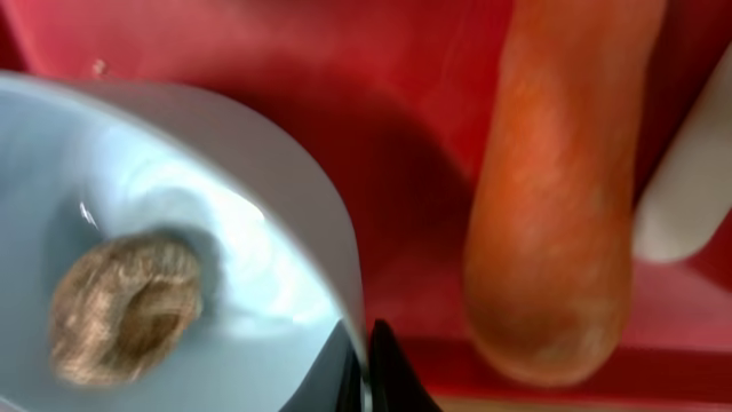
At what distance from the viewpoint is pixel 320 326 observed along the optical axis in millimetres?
117

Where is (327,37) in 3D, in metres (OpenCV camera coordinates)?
(-0.010, -0.042, 0.092)

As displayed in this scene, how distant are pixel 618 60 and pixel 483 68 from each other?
33mm

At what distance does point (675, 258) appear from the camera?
0.344ft

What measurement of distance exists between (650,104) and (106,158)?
141 millimetres

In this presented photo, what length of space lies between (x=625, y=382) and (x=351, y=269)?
0.111m

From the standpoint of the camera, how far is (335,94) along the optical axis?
3.85 inches

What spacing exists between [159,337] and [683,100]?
15.4 cm

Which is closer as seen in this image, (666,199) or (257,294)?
(666,199)

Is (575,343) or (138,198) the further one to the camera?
(138,198)

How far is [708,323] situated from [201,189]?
6.52 inches

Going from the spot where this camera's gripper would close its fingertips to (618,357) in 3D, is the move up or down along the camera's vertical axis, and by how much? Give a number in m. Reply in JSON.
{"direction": "down", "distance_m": 0.020}

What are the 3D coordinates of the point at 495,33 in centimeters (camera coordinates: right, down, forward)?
(3.1, -4.1, 8.8)

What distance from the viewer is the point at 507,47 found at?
7.2cm

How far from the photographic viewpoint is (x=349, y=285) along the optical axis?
0.301 feet

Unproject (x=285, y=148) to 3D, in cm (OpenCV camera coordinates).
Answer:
(-2.1, -1.5, 9.7)

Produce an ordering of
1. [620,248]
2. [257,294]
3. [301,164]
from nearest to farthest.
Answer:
1. [620,248]
2. [301,164]
3. [257,294]

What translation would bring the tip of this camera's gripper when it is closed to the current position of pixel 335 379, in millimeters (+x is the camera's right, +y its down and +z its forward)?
(-4, -4, -31)

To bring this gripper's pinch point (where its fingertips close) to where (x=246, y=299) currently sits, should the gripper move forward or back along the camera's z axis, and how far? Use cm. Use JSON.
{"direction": "forward", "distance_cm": 2.5}

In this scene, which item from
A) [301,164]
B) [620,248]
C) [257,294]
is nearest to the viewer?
[620,248]

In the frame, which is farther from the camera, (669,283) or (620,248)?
(669,283)

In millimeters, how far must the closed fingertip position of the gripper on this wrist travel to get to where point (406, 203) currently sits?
40

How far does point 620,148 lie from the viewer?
71 mm

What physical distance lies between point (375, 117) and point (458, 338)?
8.5 centimetres

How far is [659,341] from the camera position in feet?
0.414

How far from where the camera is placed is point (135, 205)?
4.28 inches

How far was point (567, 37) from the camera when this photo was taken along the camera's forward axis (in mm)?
64
